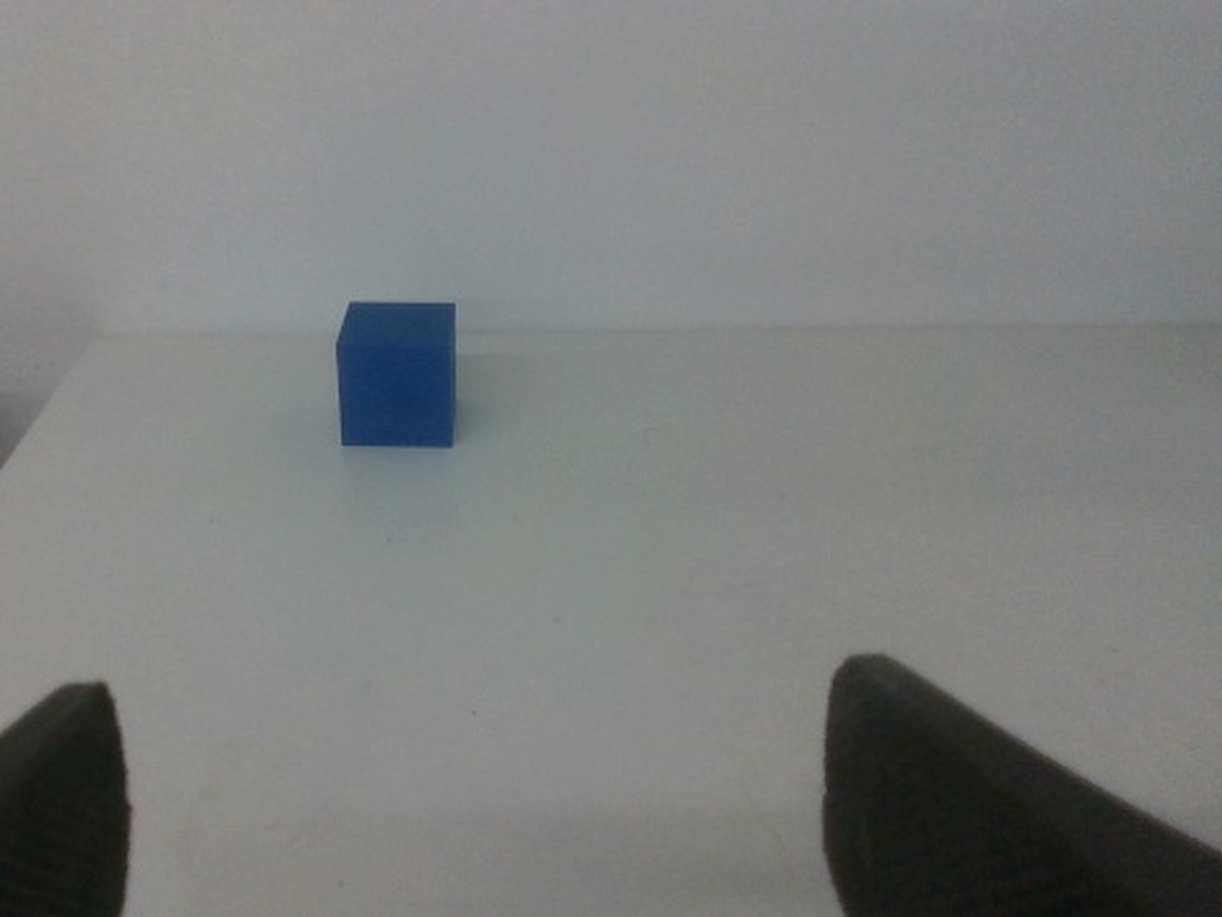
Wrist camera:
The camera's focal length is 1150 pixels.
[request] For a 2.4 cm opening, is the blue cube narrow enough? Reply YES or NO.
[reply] NO
